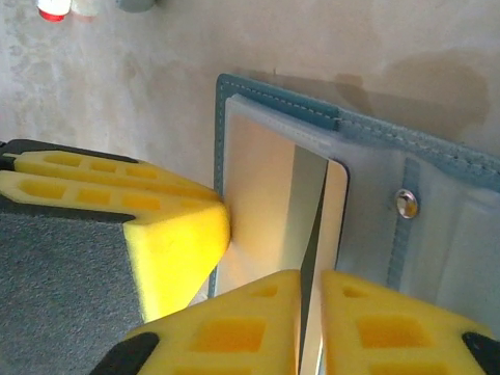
Would cropping away the right half of the photo leave the gold-tan card at (x=336, y=215) in it?
no
Viewed in portrait after an anticlockwise quarter-turn, does the gold-tan card at (x=336, y=215) lie toward the top or bottom?
top
